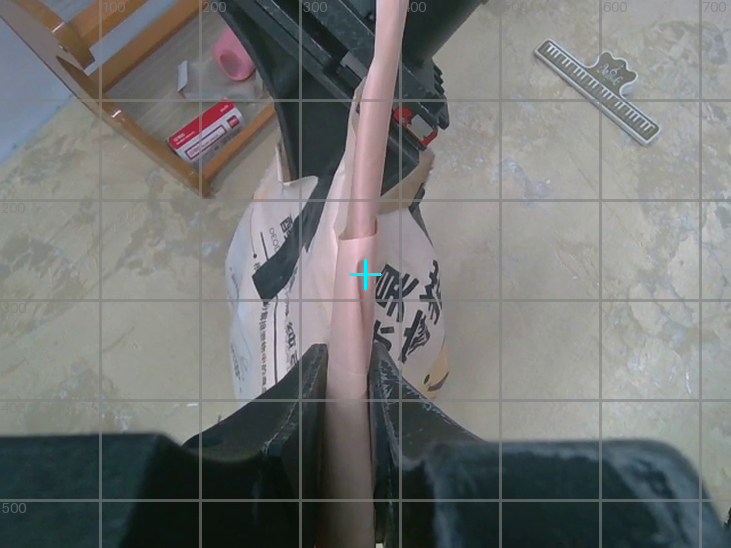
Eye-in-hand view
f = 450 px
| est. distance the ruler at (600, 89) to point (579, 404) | 30.7 cm |
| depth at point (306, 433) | 8.4 cm |
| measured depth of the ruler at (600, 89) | 43.7 cm |
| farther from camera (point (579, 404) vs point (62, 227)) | point (62, 227) |
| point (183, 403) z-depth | 36.4 cm |
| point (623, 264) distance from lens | 38.7 cm |
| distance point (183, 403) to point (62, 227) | 21.5 cm |
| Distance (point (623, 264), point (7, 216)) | 57.9 cm |
